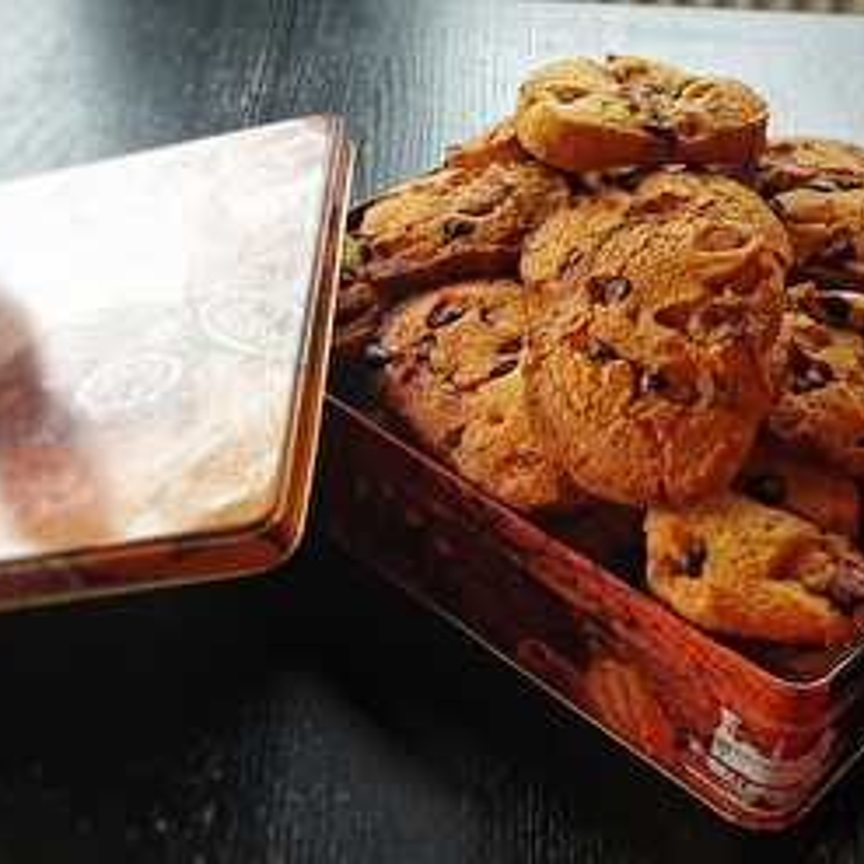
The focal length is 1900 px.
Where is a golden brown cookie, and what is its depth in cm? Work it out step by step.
Pixel: (652, 334)
Opposite edges: (624, 501), (680, 173)
Apparent size = √((680 − 624)² + (501 − 173)²) = 333 px
Actual size ≈ 8.0 cm
Depth = focal length × actual size ÷ apparent size = 1900 × 8.0 ÷ 333 = 45.6 cm
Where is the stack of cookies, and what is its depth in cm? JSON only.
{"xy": [722, 344], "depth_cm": 44.0}
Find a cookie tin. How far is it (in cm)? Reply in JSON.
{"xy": [676, 666], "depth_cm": 44.2}
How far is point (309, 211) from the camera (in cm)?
54.9
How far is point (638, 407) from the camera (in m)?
0.445
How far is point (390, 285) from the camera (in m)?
0.529
